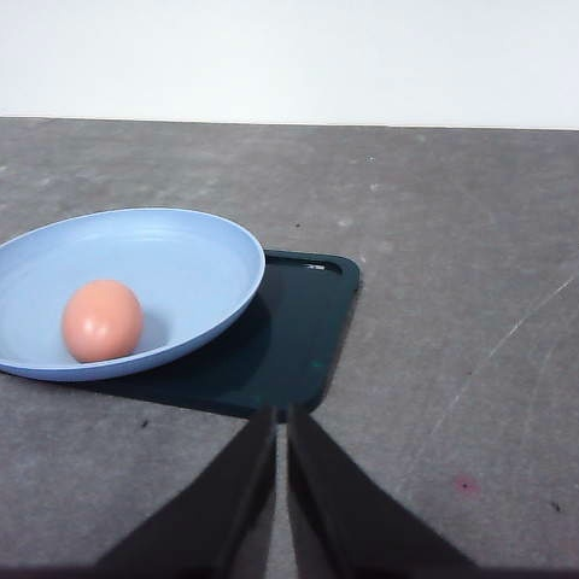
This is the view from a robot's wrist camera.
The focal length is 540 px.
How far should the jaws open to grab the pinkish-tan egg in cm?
4.3 cm
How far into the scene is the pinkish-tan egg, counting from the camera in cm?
29.1 cm
